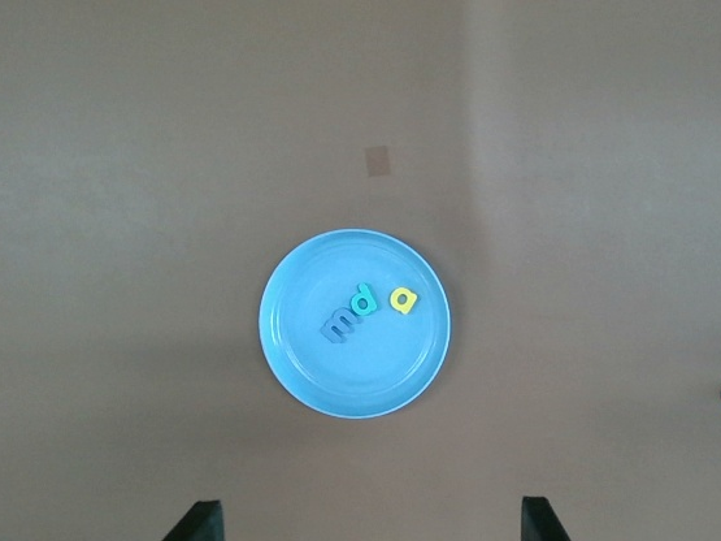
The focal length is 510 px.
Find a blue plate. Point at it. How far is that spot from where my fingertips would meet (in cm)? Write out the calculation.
Where the fingertips would meet: pixel (375, 508), depth ≈ 16.4 cm
Blue plate: pixel (287, 358), depth ≈ 54.0 cm
Forward = object depth - fingertip depth = 54.0 - 16.4 = 37.6 cm
Right of the fingertips ≈ -11.7 cm
Down from the fingertips ≈ -1.9 cm
Straight-line distance = sqrt(forward^2 + right^2 + down^2) = sqrt(37.6^2 + (-11.7)^2 + (-1.9)^2) = 39.4 cm
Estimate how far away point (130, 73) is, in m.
0.515
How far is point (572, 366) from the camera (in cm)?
55.2
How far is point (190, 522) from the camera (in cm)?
13.4
